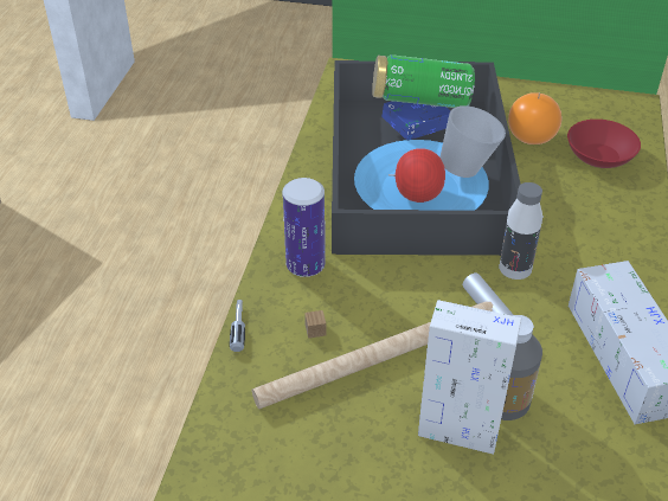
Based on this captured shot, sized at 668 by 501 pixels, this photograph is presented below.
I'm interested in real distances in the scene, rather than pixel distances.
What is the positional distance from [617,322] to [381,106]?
606mm

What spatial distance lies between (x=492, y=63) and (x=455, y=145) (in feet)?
0.83

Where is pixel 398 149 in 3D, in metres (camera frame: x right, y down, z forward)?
(0.099, -0.155, 1.400)

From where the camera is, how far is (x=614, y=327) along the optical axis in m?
1.07

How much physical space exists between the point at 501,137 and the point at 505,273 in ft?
0.68

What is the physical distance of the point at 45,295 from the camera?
2.33 meters

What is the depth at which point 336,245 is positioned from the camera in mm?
1247

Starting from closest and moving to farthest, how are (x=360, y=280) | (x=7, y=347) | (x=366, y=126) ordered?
1. (x=360, y=280)
2. (x=366, y=126)
3. (x=7, y=347)

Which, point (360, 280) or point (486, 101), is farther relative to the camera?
point (486, 101)

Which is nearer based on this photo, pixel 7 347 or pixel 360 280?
pixel 360 280

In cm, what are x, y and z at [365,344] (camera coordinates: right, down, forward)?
(3.9, 11.7, 114.0)

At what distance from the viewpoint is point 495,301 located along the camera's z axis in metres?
1.16

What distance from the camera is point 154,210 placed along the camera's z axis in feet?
8.45

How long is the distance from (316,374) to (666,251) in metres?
0.54

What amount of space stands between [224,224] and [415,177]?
4.343 feet

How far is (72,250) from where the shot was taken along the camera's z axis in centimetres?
245.4

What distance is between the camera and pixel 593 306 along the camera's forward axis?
1.11m

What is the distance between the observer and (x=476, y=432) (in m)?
1.00

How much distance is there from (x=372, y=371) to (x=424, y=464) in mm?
143

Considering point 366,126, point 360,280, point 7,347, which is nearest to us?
point 360,280

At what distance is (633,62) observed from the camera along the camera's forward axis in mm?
1603

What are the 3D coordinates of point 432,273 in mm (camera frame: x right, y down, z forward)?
(134, 30, 1232)

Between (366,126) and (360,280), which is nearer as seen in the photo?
(360,280)
